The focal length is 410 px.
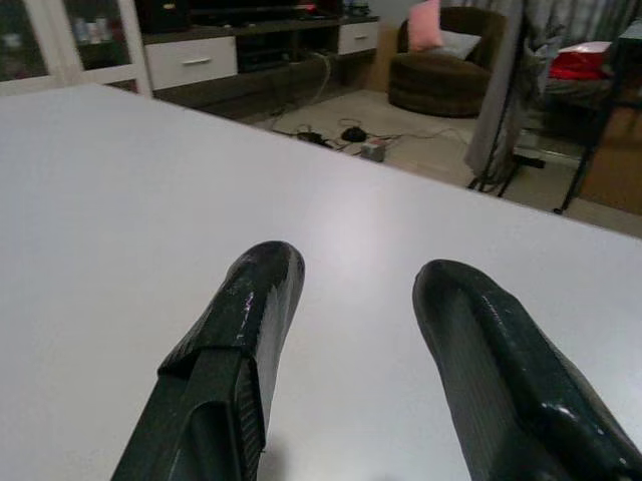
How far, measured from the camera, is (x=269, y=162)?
36.2cm

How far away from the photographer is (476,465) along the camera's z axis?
0.066 meters

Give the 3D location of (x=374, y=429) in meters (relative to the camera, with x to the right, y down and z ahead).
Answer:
(0.018, 0.068, 0.146)

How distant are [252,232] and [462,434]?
0.208m

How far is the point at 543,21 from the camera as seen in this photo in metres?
1.295

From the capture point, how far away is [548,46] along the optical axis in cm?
134.7

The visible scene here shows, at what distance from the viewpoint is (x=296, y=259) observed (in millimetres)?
83

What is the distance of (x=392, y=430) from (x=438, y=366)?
74 millimetres

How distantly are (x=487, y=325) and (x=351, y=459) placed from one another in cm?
9.4

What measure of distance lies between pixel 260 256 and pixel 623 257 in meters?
0.255

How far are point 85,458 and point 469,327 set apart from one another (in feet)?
0.451

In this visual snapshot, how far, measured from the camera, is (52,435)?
0.474ft

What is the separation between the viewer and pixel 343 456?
5.42 inches

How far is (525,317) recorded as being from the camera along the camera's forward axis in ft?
0.217

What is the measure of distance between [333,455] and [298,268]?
0.286 feet

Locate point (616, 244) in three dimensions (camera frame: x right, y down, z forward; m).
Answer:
(0.186, 0.002, 0.260)

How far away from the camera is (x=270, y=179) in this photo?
33.3cm

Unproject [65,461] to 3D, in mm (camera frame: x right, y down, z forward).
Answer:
(-86, 74, 136)
